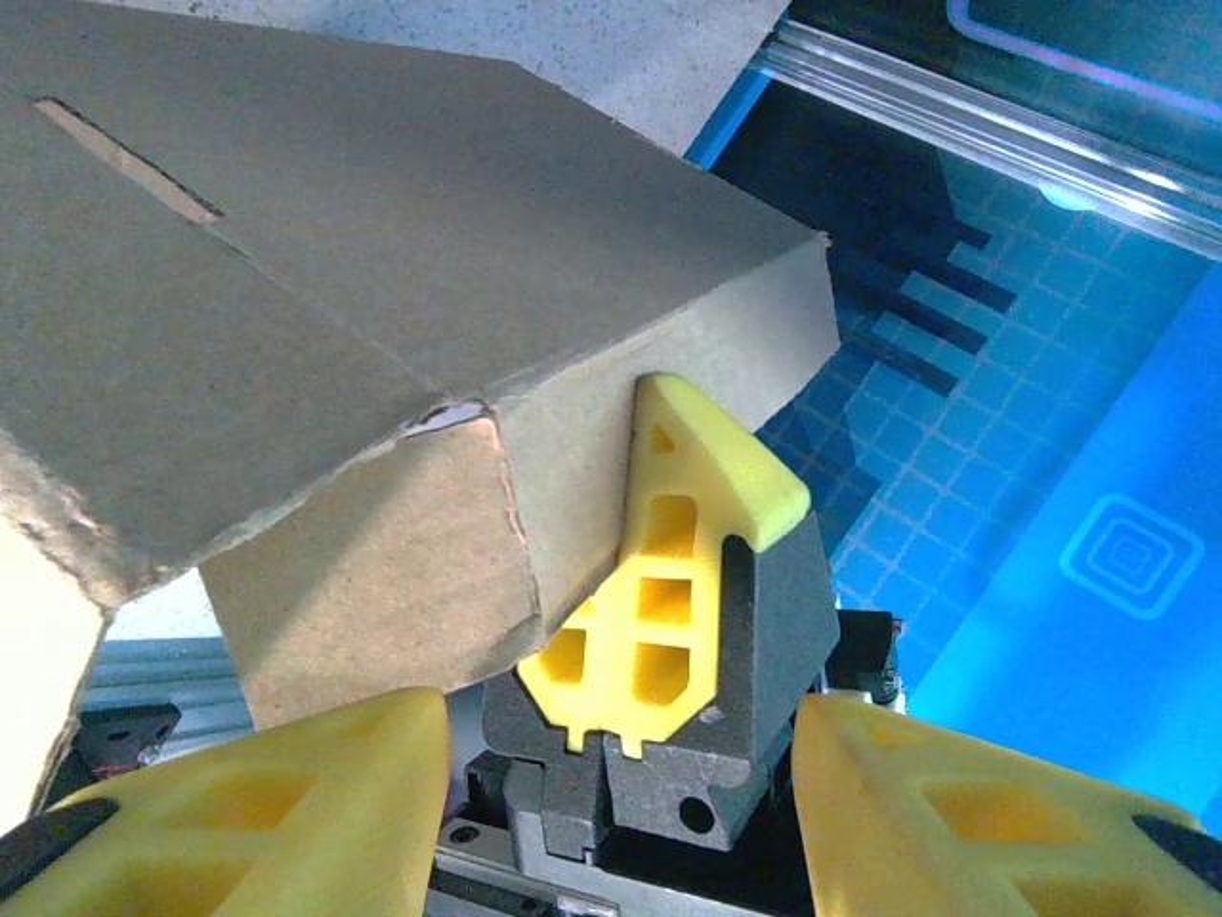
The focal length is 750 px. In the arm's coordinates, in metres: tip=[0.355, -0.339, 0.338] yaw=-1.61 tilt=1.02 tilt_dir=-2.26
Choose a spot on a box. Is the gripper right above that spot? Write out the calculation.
Box: at (382, 287)
Going straight down, the gripper lands at: (433, 577)
Error right in the picture ≈ 0.024 m, after correcting for the viewing angle (in raw pixels, the point is left of the landing spot)
Error up in the picture ≈ 0.020 m
Picture right, in the arm's axes = (cos(yaw), sin(yaw)) = (cos(-1.61), sin(-1.61)) = (-0.039, -0.999)
Picture up, in the arm's axes = (-sin(yaw), cos(yaw)) = (0.999, -0.039)
Move = error right · picture right + error up · picture up = 0.024 · (-0.039, -0.999) + 0.020 · (0.999, -0.039) = (0.019, -0.025) m
New position = tip + move = (0.355, -0.339) + (0.019, -0.025) = (0.374, -0.364) m
Distance to move = √(0.019² + (-0.025)²) = 0.031 m
Lined up (within 0.02 m)? 0.031 ≥ 0.02, so no
